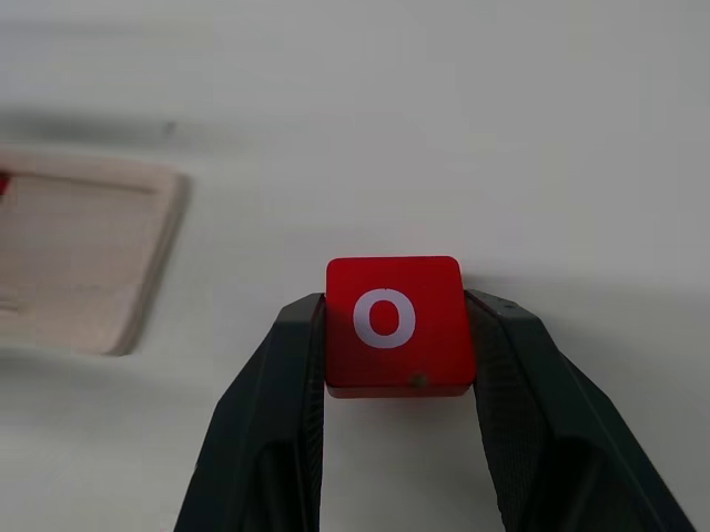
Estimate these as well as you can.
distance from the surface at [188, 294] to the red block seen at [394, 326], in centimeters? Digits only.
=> 7.2
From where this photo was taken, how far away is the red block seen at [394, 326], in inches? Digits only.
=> 3.7
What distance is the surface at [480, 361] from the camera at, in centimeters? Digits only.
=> 8.6
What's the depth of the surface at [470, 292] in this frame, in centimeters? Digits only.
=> 9.8
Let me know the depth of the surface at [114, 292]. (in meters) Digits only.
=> 0.138
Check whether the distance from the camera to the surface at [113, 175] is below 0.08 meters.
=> nope
